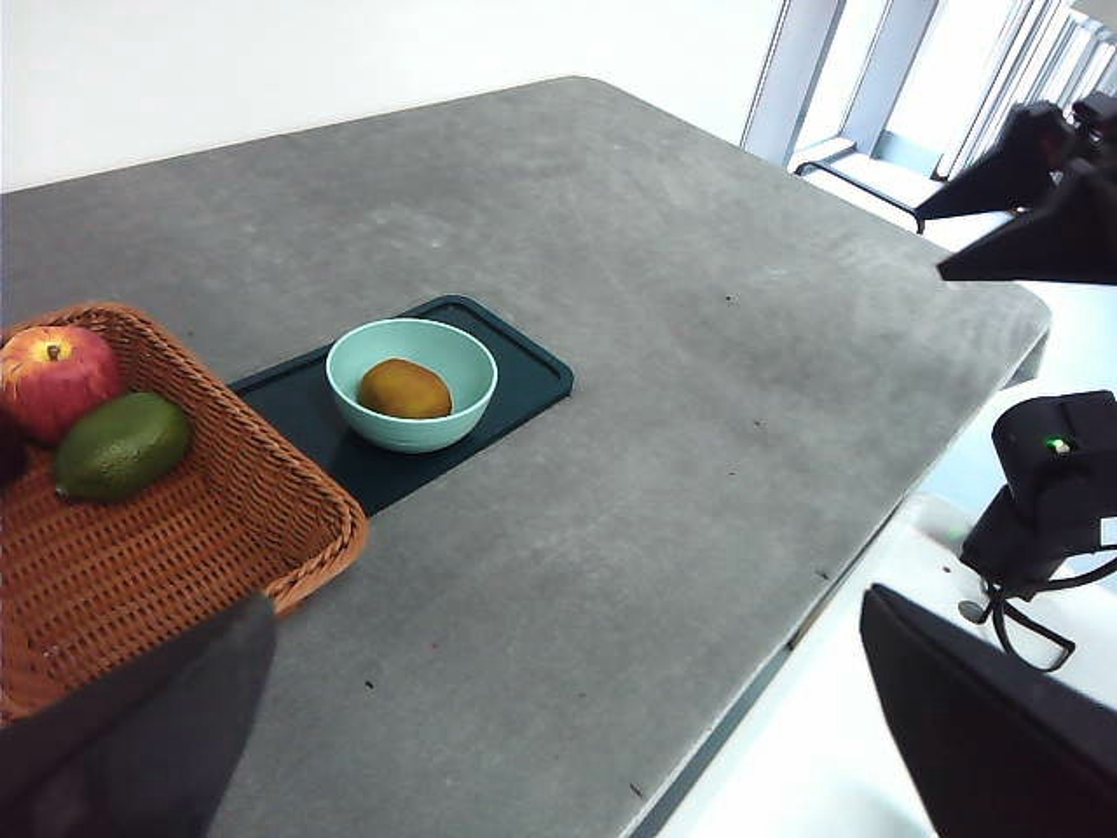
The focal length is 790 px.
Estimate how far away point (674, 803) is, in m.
0.430
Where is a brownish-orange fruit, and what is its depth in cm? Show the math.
Location: (402, 388)
Opposite edges: (361, 380), (448, 397)
Size in the image = √((448 - 361)² + (397 - 380)²) = 89 px
Actual size ≈ 6.6 cm
Depth = focal length × actual size / size in the image = 790 × 6.6 / 89 = 58.6 cm
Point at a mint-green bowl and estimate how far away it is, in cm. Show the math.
Location: (447, 350)
Opposite edges: (330, 385), (494, 385)
Size in the image = 494 - 330 = 164 px
Actual size ≈ 11.7 cm
Depth = focal length × actual size / size in the image = 790 × 11.7 / 164 = 56.4 cm
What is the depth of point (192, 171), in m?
0.828
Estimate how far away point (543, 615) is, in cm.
50.0
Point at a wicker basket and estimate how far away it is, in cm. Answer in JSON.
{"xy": [107, 580], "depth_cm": 45.6}
